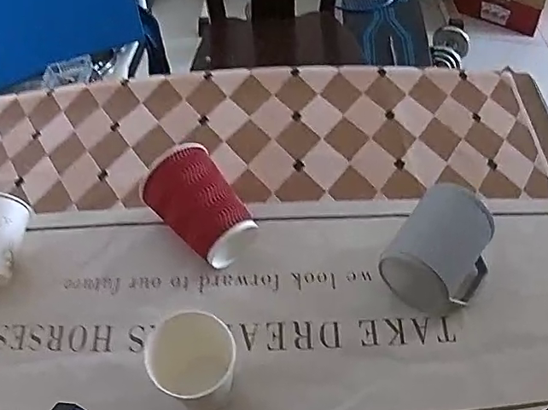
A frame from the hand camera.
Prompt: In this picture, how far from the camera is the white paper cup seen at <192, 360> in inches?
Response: 18.4

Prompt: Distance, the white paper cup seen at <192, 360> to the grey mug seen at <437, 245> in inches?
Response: 9.8

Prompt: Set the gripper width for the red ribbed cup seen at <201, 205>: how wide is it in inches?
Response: 3.0

